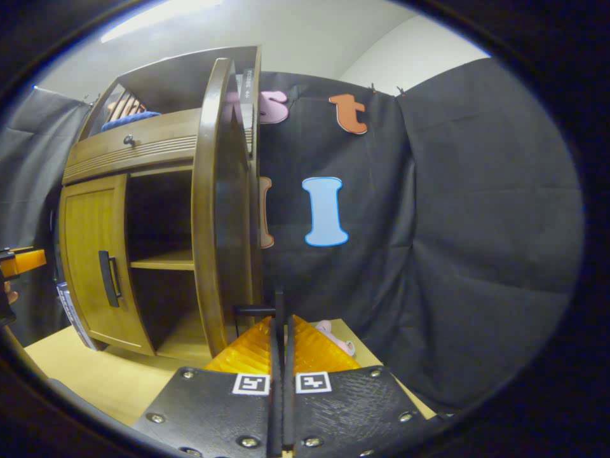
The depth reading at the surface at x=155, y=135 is 0.306 m.
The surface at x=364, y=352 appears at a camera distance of 0.529 m.
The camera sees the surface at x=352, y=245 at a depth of 0.833 m.
